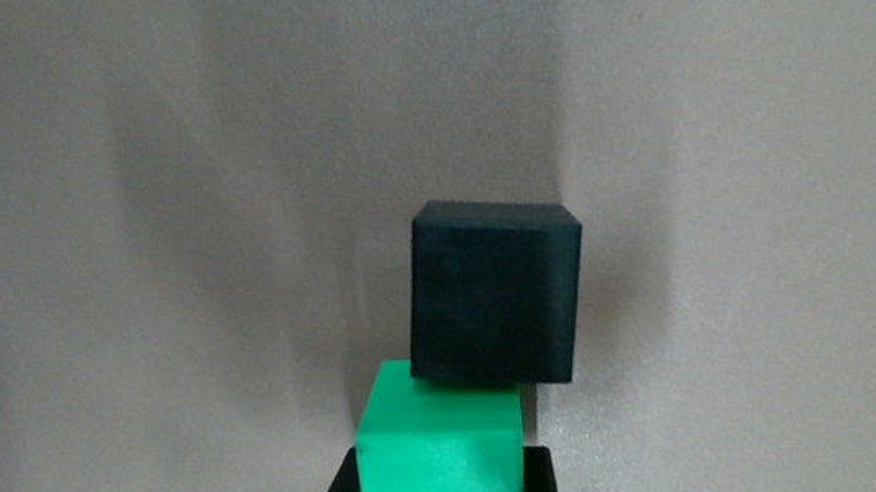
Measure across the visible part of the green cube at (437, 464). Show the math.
Actual size ~ 3.4 cm
Endpoints: (357, 467), (521, 461)
Apparent size = sqrt((521 - 357)**2 + (467 - 461)**2) = 164 px
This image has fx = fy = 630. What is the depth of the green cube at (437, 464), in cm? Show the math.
Distance = focal length * actual size / apparent size = 630 * 3.4 / 164 = 13.1 cm
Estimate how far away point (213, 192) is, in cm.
16.0
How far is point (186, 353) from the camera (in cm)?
16.7
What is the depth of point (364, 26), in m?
0.15
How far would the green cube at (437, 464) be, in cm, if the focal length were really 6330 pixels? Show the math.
Distance = focal length * actual size / apparent size = 6330 * 3.4 / 164 = 131.2 cm
